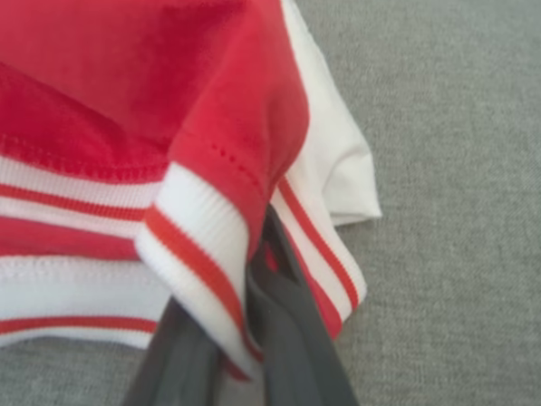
- the spot at pixel (466, 171) depth: 157 millimeters
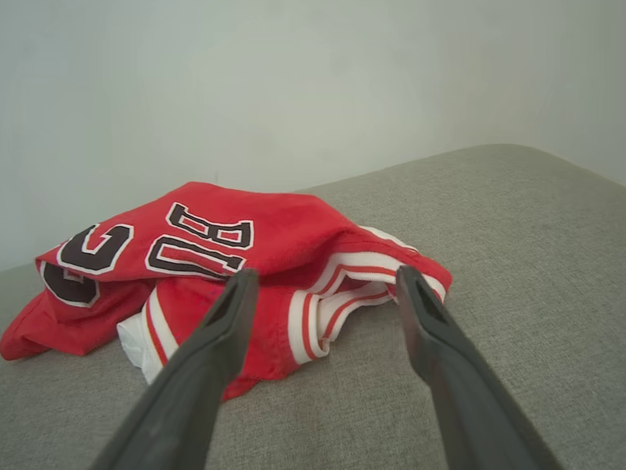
- the spot at pixel (171, 380) depth: 69 millimeters
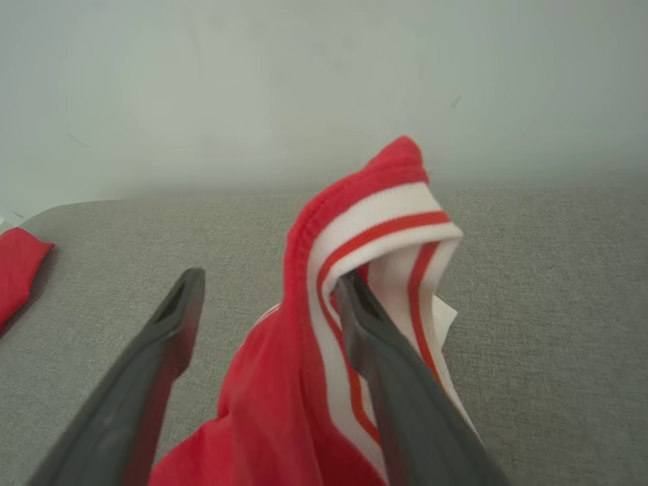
- the spot at pixel (537, 99) depth: 314 millimeters
